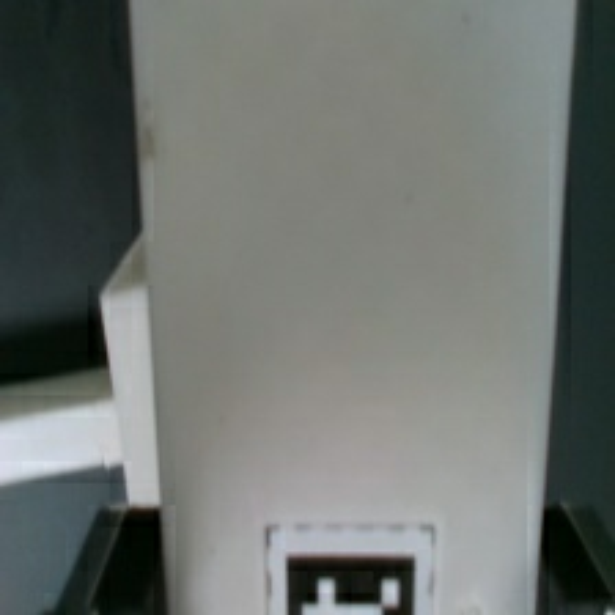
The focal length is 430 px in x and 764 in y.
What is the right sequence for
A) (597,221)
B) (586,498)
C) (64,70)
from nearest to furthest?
(64,70) < (597,221) < (586,498)

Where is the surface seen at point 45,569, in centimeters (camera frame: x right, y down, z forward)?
(-16.4, 9.3, 26.8)

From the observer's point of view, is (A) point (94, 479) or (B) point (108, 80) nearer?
(B) point (108, 80)

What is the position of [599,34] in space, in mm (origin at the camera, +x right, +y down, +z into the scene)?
(159, -84, 240)

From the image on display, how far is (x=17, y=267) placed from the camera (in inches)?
9.30

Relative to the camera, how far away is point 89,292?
0.24 meters

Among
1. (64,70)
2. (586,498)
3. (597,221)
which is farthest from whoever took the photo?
(586,498)

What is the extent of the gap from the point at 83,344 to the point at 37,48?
91mm

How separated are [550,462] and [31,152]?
1.066 ft

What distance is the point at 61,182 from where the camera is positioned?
23.1 centimetres

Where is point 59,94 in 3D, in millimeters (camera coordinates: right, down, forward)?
(-129, -60, 223)

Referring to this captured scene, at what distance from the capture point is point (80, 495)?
0.855 feet

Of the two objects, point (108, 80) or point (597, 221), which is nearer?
point (108, 80)

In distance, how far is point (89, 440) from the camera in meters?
0.23

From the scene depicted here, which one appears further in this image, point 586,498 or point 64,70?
point 586,498

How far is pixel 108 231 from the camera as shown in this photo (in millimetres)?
237

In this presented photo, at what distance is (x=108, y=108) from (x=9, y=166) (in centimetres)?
5.5

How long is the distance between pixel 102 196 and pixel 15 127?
46 mm

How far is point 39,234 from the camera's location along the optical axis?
0.23 m

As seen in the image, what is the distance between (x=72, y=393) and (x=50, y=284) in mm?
37

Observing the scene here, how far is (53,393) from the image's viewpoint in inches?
9.32

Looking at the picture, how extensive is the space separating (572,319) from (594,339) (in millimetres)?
18

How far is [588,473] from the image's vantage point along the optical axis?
0.29m
